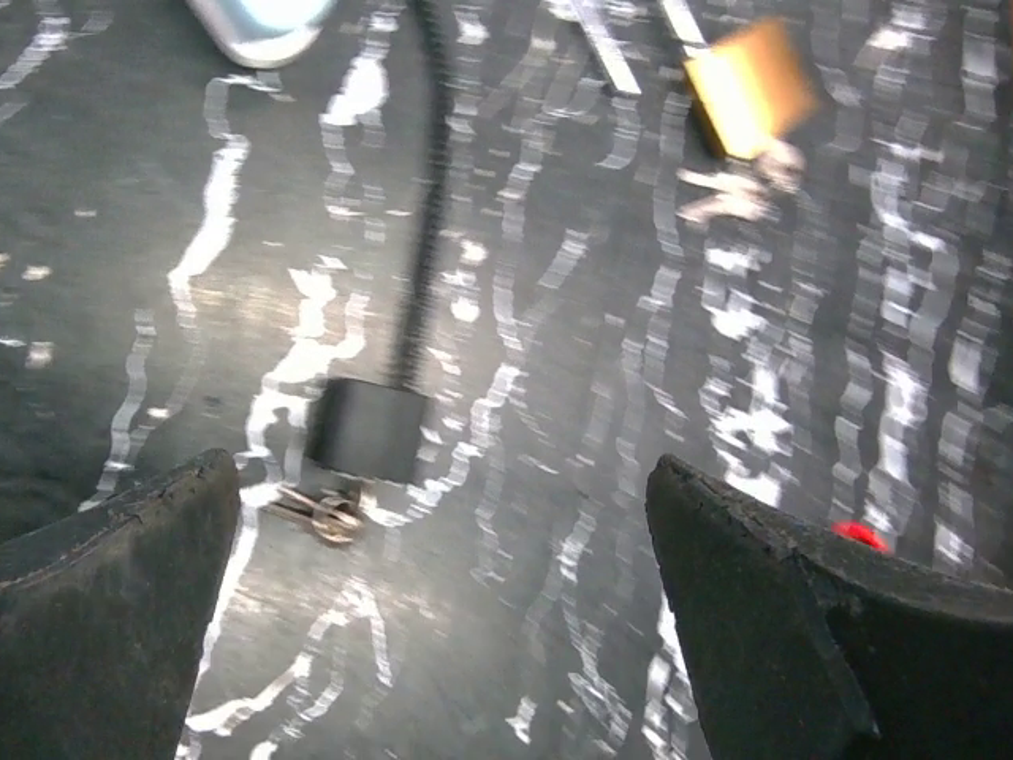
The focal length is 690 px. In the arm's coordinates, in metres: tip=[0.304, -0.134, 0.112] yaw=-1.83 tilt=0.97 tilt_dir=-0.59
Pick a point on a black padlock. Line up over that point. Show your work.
Black padlock: at (368, 415)
Spot straight below the gripper: (337, 444)
Error right in the picture: about 0.011 m
Error up in the picture: about 0.009 m
Picture right, in the arm's axes = (cos(yaw), sin(yaw)) = (cos(-1.83), sin(-1.83)) = (-0.256, -0.967)
Picture up, in the arm's axes = (-sin(yaw), cos(yaw)) = (0.967, -0.256)
Move = error right * picture right + error up * picture up = 0.011 * (-0.256, -0.967) + 0.009 * (0.967, -0.256) = (0.006, -0.013) m
Target = tip + move = (0.304, -0.134) + (0.006, -0.013) = (0.310, -0.147) m
Length of the move = sqrt(0.006^2 + (-0.013)^2) = 0.014 m
Lined up before the move (within 0.02 m)? 0.014 < 0.02, so yes
